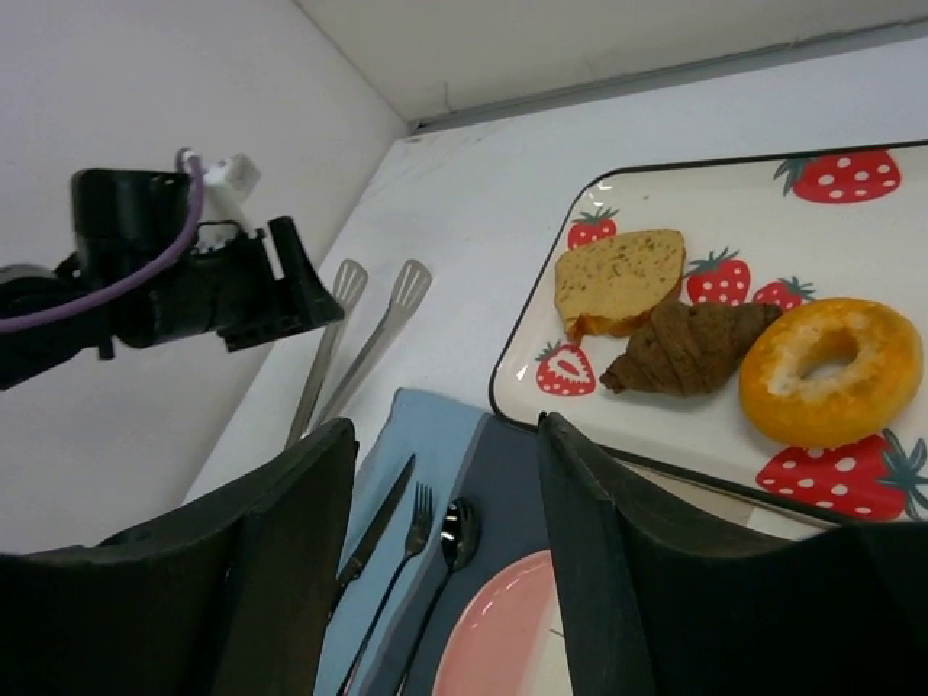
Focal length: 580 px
Which way should the wrist camera pan, right or left, to bring the donut to the middle of the image?
=> Right.
Should a planner that only sees the right half of the picture be able to grasp the donut?
=> Yes.
